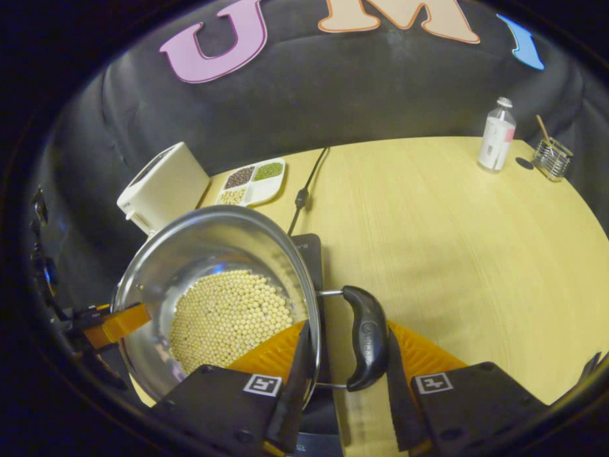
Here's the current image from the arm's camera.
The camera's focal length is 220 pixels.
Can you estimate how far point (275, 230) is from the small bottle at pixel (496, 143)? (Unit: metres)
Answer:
0.429
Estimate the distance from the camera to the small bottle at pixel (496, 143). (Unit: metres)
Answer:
0.241
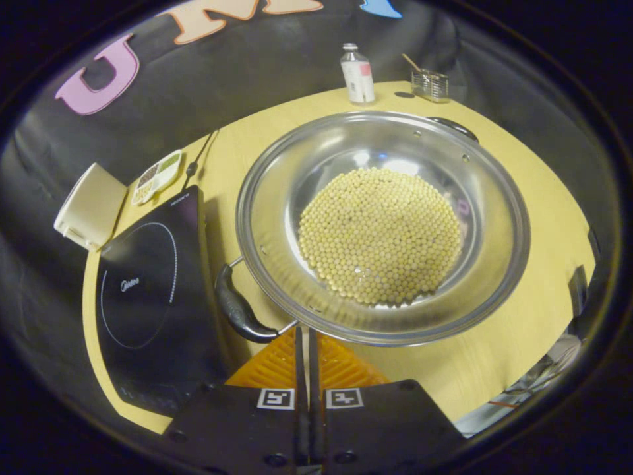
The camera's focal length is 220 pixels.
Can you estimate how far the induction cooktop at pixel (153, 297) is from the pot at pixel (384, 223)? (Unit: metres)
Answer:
0.278
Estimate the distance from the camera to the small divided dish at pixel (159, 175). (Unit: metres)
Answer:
0.381
